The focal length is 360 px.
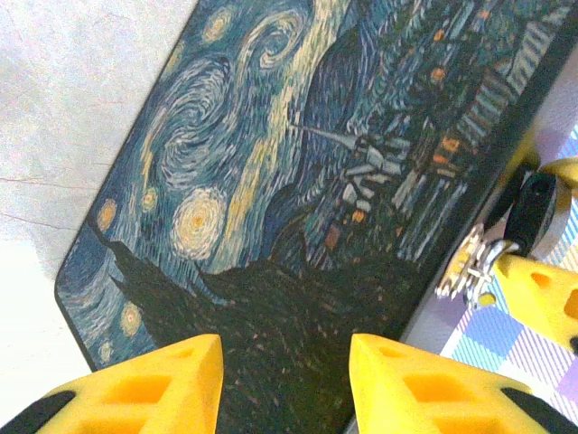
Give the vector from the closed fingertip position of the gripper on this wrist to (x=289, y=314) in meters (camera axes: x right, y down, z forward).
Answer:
(0.001, -0.007, 0.013)

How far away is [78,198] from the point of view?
0.198 metres

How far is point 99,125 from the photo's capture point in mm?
190

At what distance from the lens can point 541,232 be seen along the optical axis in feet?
0.399

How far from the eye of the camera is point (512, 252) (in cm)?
12.7

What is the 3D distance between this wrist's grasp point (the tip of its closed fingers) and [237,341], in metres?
0.025

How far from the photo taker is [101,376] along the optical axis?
2.67 inches

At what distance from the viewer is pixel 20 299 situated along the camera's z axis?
0.199 m

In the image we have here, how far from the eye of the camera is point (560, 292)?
11.8 centimetres

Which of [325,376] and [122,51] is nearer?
[325,376]

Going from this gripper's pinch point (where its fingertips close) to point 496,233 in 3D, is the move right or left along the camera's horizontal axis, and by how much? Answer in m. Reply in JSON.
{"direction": "right", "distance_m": 0.072}

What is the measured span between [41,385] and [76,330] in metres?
0.090

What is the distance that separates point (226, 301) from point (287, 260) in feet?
0.091

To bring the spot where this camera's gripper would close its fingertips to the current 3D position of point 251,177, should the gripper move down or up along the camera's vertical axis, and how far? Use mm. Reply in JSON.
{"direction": "up", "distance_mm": 50}

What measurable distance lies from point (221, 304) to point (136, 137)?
4.45 inches

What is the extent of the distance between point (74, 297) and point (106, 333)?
3.9cm

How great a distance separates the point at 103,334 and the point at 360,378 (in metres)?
0.133

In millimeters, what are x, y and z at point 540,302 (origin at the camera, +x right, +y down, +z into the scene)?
(88, 29, 121)

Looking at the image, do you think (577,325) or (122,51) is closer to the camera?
(577,325)

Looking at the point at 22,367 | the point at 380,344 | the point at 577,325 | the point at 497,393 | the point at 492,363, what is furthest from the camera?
the point at 492,363

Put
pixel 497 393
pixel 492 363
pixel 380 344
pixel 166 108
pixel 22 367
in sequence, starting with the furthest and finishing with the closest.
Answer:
pixel 492 363
pixel 22 367
pixel 166 108
pixel 380 344
pixel 497 393

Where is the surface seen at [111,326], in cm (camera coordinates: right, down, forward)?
(-7.9, 5.0, 16.2)

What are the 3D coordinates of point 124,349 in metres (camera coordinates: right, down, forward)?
(-0.070, 0.057, 0.154)

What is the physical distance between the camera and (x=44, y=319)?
0.214 metres

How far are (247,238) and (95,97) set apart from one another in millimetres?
126

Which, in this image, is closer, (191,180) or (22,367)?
(191,180)

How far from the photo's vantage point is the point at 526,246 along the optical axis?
0.123 meters
